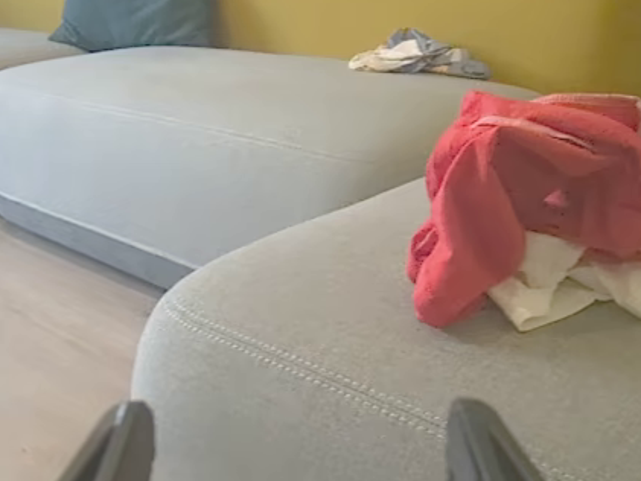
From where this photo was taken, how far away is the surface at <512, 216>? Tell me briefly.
Looking through the camera, the surface at <512, 216> is about 45 cm away.
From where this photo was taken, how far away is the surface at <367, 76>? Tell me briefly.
Looking through the camera, the surface at <367, 76> is about 128 cm away.
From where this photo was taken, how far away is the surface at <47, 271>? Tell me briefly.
Looking through the camera, the surface at <47, 271> is about 148 cm away.
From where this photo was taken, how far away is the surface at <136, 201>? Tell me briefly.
Looking through the camera, the surface at <136, 201> is about 128 cm away.
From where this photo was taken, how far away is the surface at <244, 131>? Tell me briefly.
Looking through the camera, the surface at <244, 131> is about 110 cm away.
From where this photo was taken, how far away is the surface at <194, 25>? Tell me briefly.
Looking through the camera, the surface at <194, 25> is about 181 cm away.
